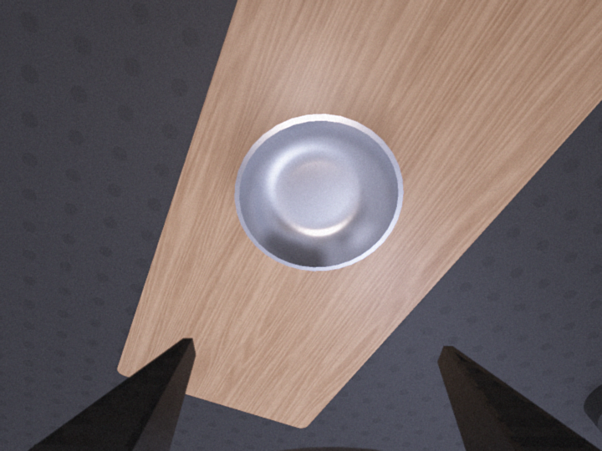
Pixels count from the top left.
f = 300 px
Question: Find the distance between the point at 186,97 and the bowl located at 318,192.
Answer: 104 mm

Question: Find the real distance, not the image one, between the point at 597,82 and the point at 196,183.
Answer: 260 mm

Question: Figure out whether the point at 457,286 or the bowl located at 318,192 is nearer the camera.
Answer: the bowl located at 318,192

